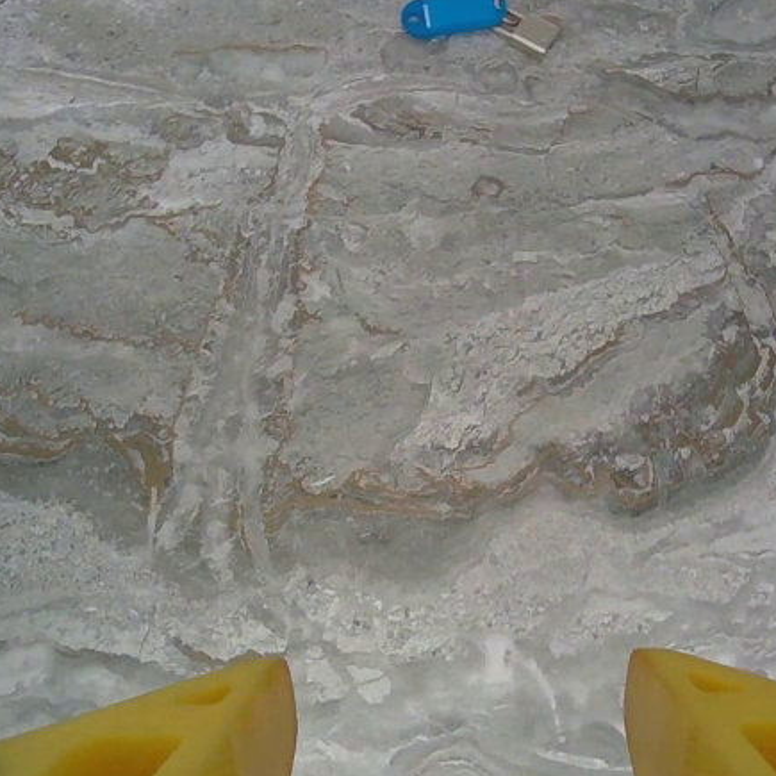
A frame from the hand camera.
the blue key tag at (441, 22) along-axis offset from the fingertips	29.4 cm.
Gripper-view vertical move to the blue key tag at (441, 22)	Up.
